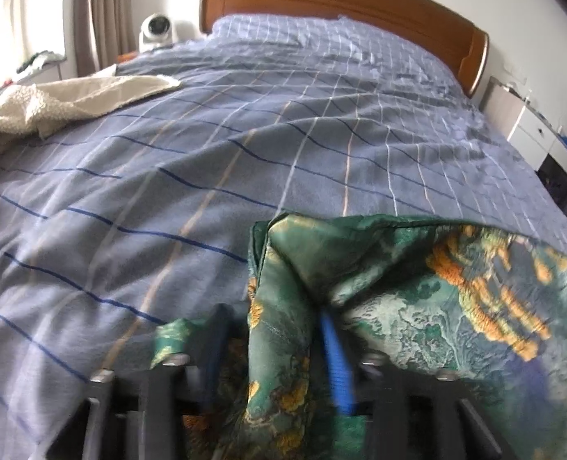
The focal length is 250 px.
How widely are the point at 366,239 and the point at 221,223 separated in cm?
8.9

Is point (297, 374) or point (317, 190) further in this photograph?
point (317, 190)

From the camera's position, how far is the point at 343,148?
0.252 meters

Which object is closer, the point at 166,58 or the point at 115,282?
the point at 115,282

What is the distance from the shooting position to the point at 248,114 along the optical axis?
25.9cm

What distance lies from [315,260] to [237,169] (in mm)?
107

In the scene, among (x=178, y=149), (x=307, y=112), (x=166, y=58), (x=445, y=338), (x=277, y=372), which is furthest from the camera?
(x=166, y=58)

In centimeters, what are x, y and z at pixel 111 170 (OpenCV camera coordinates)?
(-13.7, -5.1, 16.7)

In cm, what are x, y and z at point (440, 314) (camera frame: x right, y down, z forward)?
(9.3, 4.7, 12.2)

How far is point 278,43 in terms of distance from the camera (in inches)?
33.53

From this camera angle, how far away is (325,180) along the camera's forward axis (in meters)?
0.216

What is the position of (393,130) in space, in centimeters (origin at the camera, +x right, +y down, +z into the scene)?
(16.0, -14.7, 32.6)

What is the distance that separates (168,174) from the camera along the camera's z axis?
167mm

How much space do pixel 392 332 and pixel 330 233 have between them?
2.46 inches

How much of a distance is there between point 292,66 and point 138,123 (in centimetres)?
48.3

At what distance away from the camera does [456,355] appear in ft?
0.341

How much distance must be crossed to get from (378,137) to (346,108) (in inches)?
3.42

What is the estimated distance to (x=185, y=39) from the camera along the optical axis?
137.0cm

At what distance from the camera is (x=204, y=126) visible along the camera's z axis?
0.226 metres

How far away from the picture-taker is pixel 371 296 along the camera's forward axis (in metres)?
0.128

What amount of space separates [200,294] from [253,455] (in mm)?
85

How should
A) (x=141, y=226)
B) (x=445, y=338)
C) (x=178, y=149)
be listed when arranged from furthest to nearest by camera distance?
(x=178, y=149), (x=141, y=226), (x=445, y=338)

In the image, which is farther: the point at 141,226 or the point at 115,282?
the point at 141,226
